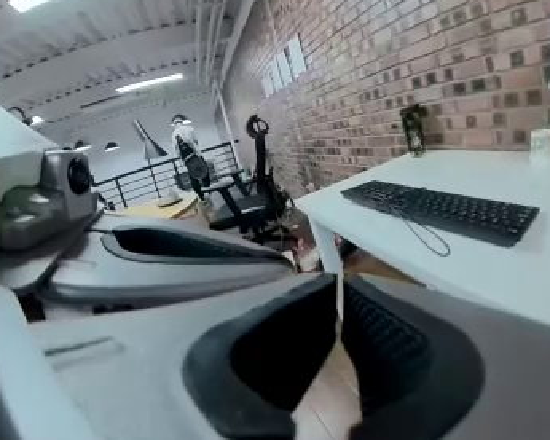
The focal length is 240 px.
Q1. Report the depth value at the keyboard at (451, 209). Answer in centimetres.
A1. Around 36 centimeters.

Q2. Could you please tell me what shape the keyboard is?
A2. The keyboard is a long rectangle.

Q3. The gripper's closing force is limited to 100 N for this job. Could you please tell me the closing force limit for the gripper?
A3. 100 N

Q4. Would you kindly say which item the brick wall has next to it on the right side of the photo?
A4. A white table is next to the brick wall.

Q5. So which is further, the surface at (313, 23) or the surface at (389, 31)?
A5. The surface at (313, 23).

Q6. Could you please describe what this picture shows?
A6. It shows an indoor workspace seen past grey and black gripper parts, with a keyboard and its cable on a white table, a black office chair, a dark railing and a brick wall.

